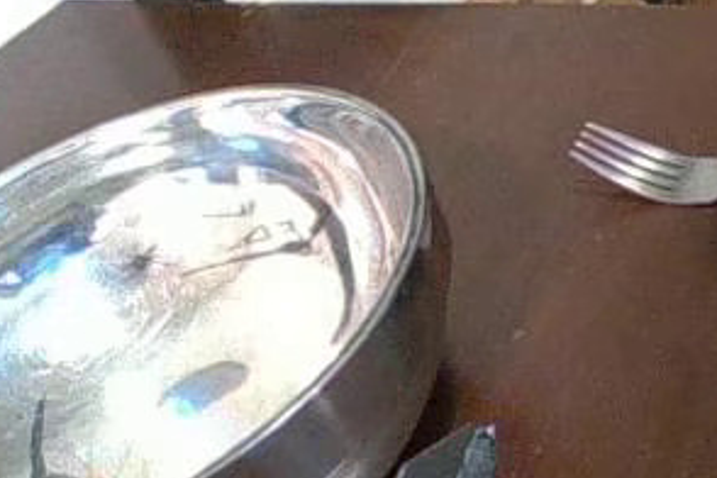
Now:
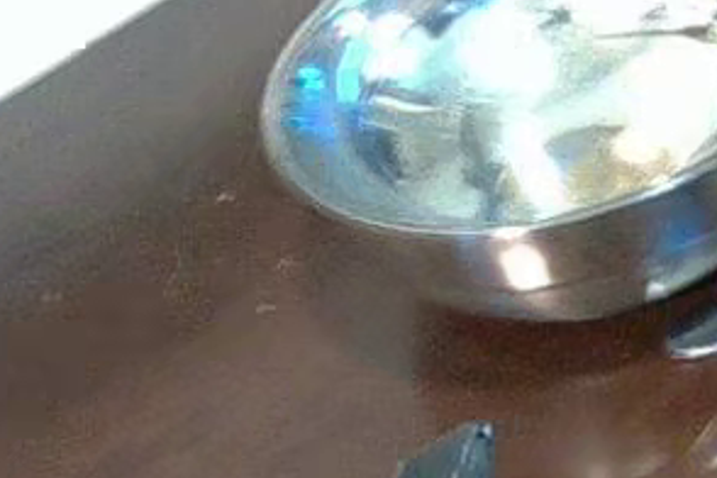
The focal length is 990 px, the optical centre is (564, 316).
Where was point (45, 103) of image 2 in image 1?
out of view
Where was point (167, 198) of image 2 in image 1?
out of view
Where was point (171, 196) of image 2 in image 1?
out of view
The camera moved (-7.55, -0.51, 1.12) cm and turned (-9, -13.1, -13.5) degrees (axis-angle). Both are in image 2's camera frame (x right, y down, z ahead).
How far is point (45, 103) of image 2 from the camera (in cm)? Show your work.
In image 1: out of view, so can't triangulate
Depth: about 49.1 cm
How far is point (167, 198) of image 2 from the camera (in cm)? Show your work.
In image 1: out of view, so can't triangulate
Depth: about 40.1 cm
